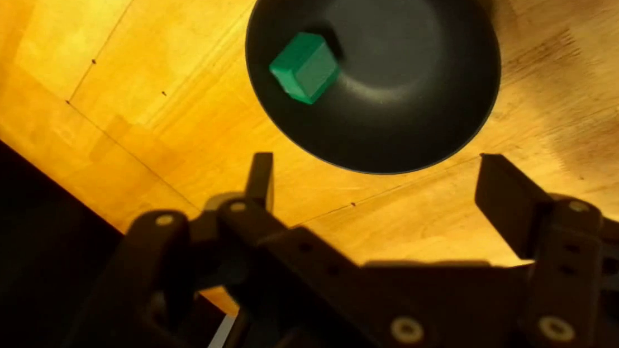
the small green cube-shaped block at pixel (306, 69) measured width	49 millimetres
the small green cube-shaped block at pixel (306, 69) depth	308 millimetres
